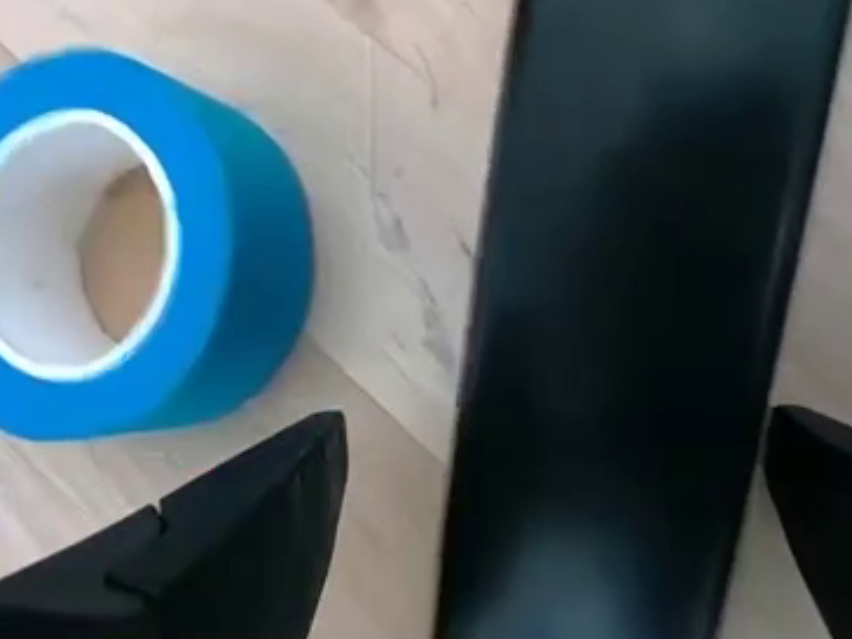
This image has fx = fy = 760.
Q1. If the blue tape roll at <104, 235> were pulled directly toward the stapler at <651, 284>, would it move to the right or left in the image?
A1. right

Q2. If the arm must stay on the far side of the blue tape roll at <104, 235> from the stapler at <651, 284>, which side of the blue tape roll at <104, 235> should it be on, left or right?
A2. left

